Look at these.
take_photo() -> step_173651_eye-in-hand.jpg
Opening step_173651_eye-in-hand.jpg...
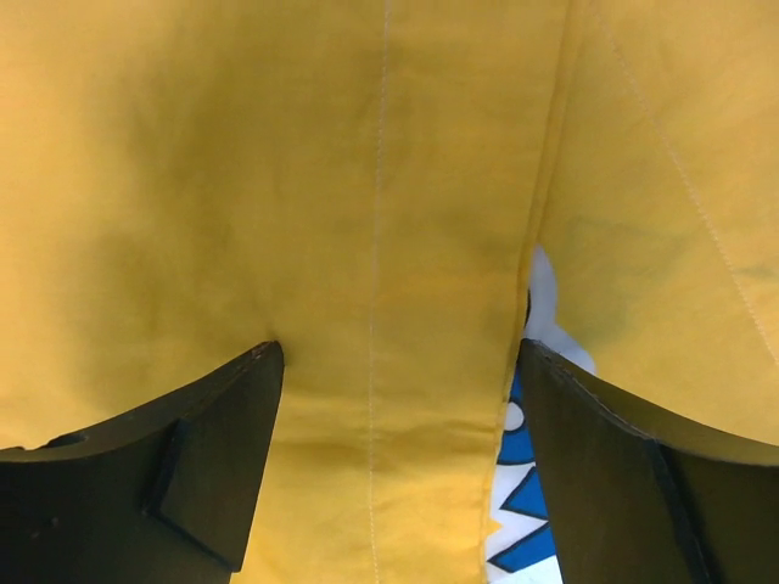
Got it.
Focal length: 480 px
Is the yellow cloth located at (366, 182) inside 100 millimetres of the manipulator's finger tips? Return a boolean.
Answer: True
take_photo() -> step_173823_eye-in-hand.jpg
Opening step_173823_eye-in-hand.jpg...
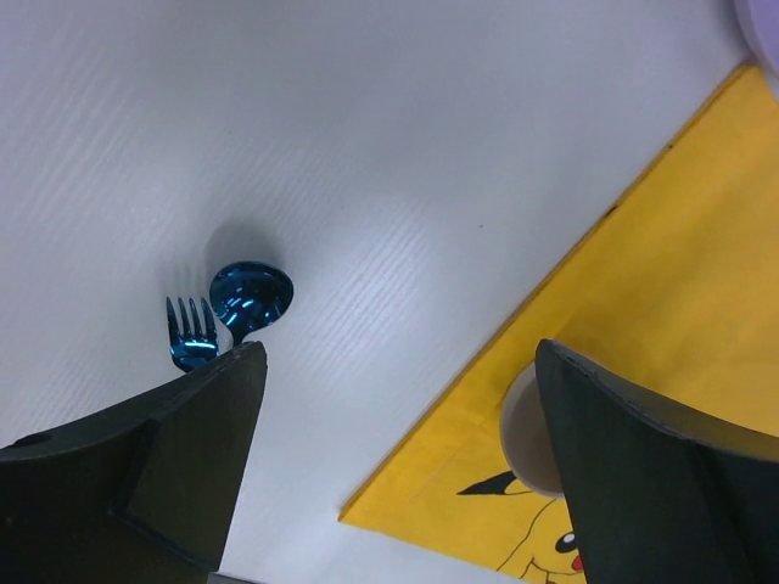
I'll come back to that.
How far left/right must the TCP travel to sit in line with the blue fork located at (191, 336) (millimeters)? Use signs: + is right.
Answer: -108
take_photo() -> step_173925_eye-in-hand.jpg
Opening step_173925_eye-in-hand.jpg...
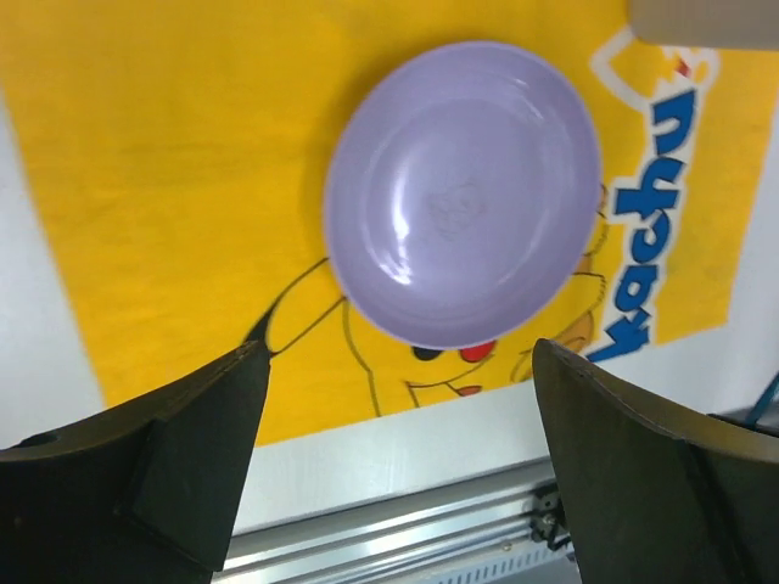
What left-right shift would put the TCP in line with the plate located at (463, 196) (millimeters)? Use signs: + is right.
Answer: +44
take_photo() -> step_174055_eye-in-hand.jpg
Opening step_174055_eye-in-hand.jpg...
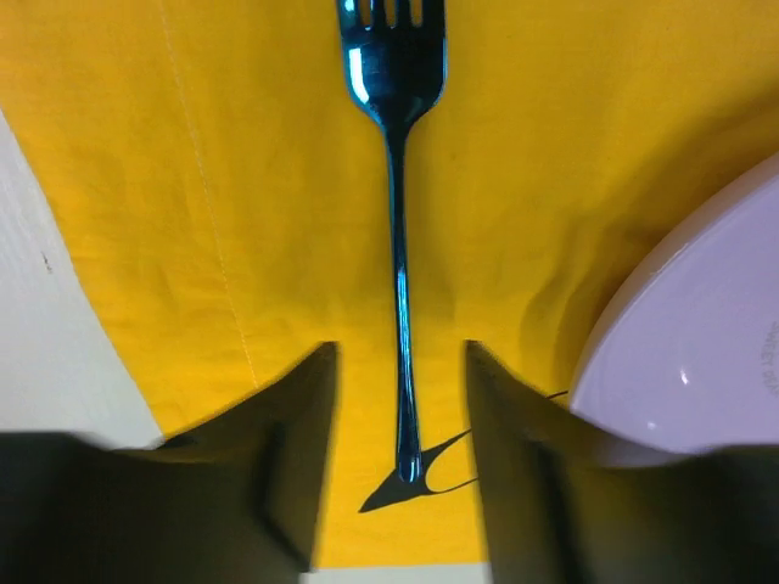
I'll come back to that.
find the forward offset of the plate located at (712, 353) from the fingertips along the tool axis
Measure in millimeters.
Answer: 10
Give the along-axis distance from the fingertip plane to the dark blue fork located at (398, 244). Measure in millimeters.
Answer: 17
